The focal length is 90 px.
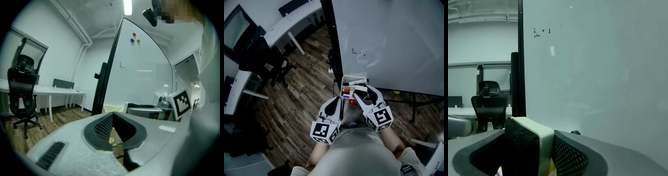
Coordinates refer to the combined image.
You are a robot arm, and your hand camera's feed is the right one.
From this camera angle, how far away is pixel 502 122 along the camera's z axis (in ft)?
3.77

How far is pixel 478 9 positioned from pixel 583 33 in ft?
9.24

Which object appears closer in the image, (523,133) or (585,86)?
(523,133)

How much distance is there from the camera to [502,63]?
189.4 cm

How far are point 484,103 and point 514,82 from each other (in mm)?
1208

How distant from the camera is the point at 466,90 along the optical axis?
1.46 m

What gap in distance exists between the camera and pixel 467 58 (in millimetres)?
1438

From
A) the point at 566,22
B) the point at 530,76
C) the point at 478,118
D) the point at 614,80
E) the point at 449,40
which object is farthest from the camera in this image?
the point at 449,40

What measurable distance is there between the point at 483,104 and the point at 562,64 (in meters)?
1.34

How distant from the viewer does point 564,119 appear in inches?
5.66

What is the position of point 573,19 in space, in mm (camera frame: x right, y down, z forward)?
(29, -105, 132)

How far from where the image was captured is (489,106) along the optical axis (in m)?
1.04

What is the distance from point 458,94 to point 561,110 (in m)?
2.51

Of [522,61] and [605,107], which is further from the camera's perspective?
[522,61]

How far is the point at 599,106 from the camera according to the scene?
11.9 centimetres

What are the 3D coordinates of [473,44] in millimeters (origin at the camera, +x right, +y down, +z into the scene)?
(-1892, -1061, 1485)

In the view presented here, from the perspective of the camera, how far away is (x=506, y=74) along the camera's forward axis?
201.9 cm

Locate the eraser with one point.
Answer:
[520,163]
